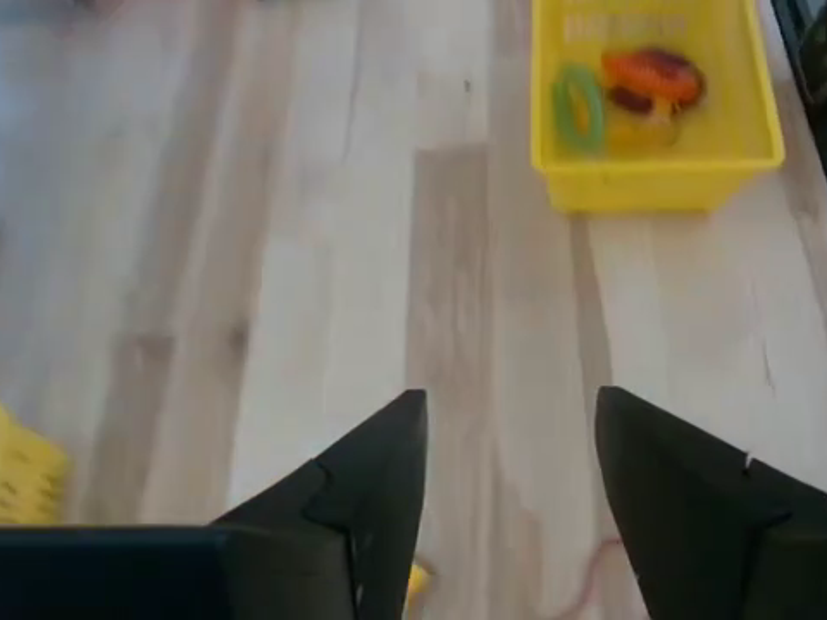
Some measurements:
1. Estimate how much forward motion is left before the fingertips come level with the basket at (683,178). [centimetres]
17.0 centimetres ahead.
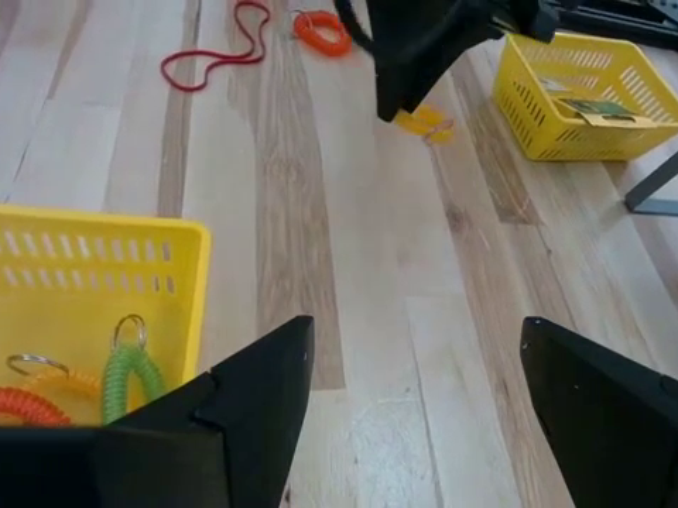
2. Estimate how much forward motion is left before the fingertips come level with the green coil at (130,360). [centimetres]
8.0 centimetres ahead.
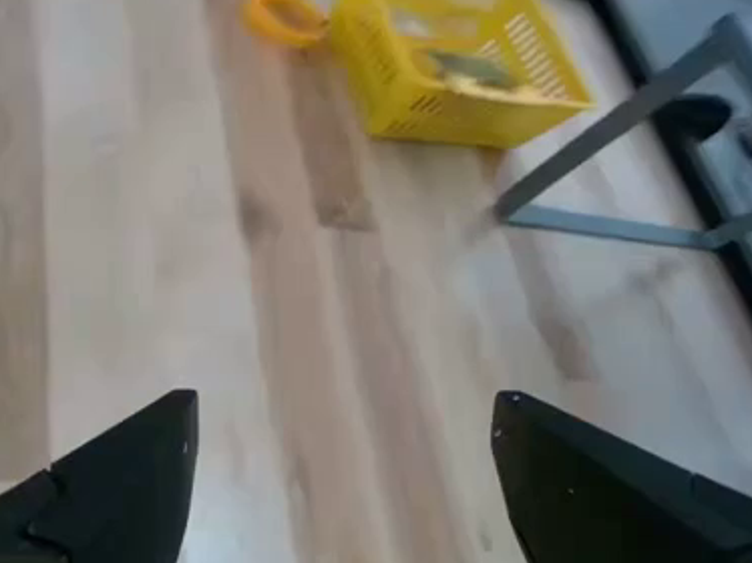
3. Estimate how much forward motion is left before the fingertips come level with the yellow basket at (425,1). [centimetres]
36.4 centimetres ahead.
